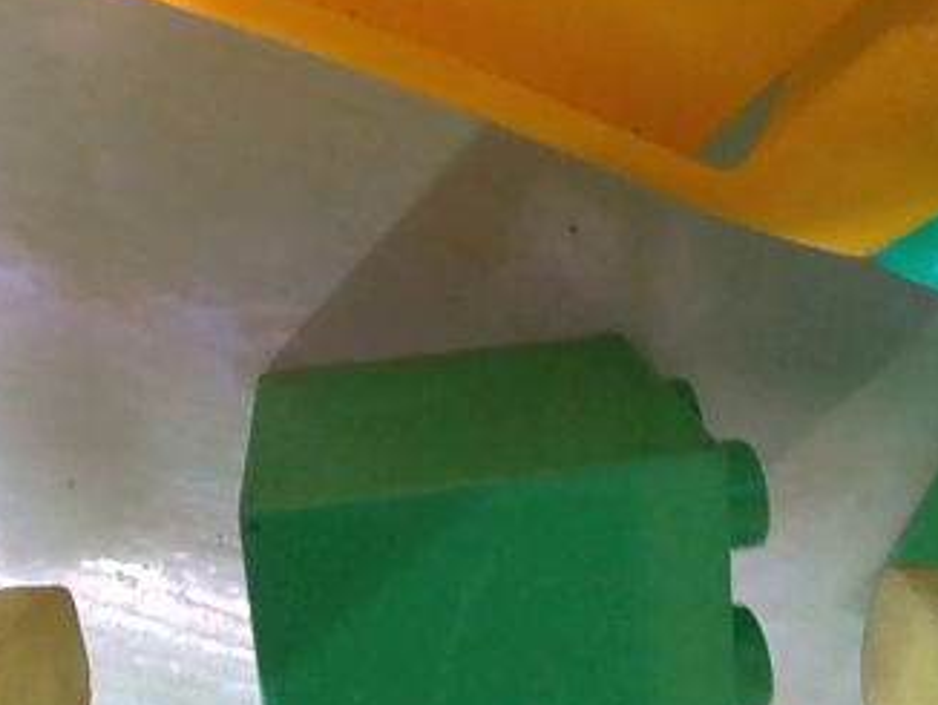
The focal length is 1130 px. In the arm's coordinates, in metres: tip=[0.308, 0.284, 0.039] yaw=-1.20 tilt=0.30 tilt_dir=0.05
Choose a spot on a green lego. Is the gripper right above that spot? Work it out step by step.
Green lego: at (507, 637)
Where the gripper would land: (474, 630)
Error right in the image ≈ 0.002 m
Error up in the image ≈ 0.002 m
Image right, in the arm's axes = (cos(yaw), sin(yaw)) = (cos(-1.20), sin(-1.20)) = (0.362, -0.932)
Image up, in the arm's axes = (-sin(yaw), cos(yaw)) = (0.932, 0.362)
Move = error right * image right + error up * image up = 0.002 * (0.362, -0.932) + 0.002 * (0.932, 0.362) = (0.003, -0.001) m
Target = tip + move = (0.308, 0.284) + (0.003, -0.001) = (0.311, 0.283) m
Length of the move = sqrt(0.003^2 + (-0.001)^2) = 0.003 m
Lined up (within 0.02 m)? 0.003 < 0.02, so yes
